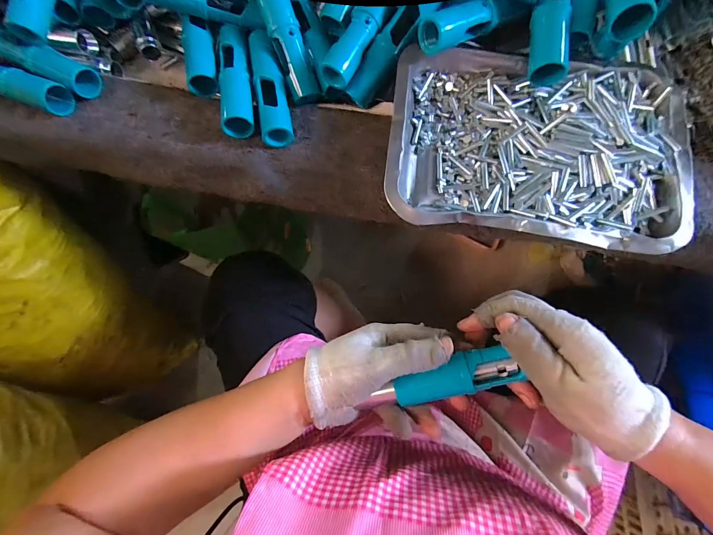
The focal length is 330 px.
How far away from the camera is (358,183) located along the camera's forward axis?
0.318 metres

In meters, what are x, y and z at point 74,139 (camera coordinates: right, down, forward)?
(-0.298, -0.135, 0.344)

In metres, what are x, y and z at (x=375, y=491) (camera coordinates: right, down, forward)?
(0.012, 0.147, 0.215)

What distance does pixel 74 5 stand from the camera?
1.129 feet

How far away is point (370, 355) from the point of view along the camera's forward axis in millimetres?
229

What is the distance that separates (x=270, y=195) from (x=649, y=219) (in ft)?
1.138

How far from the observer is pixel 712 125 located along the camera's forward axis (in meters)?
0.323

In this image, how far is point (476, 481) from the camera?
0.806 feet

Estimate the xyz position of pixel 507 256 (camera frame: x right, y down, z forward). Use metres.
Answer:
(0.424, -0.030, 0.915)

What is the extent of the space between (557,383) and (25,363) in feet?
2.538

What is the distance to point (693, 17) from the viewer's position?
32.3 centimetres

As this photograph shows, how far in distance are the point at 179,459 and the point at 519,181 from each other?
0.348 metres

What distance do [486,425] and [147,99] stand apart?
55.3 cm

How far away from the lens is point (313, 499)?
209 millimetres

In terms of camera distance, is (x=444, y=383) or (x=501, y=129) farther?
(x=501, y=129)

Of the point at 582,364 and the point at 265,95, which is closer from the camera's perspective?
the point at 582,364

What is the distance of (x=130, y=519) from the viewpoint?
0.744ft

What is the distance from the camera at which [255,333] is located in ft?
1.474

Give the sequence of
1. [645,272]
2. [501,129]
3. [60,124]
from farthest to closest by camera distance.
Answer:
1. [645,272]
2. [60,124]
3. [501,129]

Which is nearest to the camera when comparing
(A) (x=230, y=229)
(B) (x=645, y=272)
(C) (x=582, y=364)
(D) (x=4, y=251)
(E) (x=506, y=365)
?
(C) (x=582, y=364)

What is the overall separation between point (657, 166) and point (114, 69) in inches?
22.02

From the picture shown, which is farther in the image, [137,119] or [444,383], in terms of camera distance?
[137,119]

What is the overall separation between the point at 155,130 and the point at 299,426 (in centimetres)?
32.9
